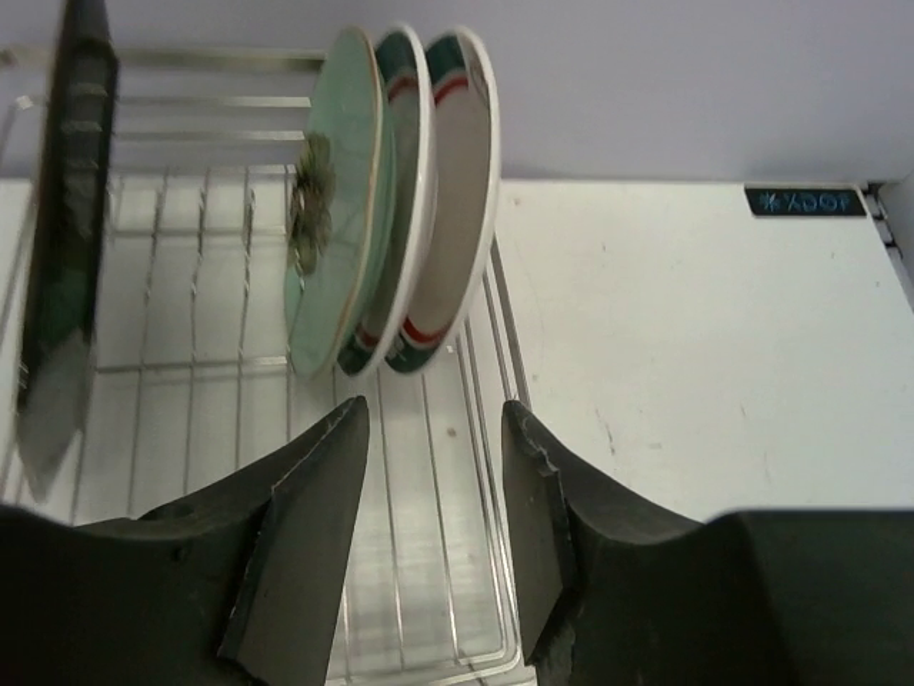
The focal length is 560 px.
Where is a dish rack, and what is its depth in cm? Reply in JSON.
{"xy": [197, 393], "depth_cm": 38.3}
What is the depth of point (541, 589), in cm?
8.6
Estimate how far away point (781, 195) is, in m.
0.499
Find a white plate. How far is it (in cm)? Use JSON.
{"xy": [461, 75], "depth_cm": 26.3}
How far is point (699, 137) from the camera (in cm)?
45.4
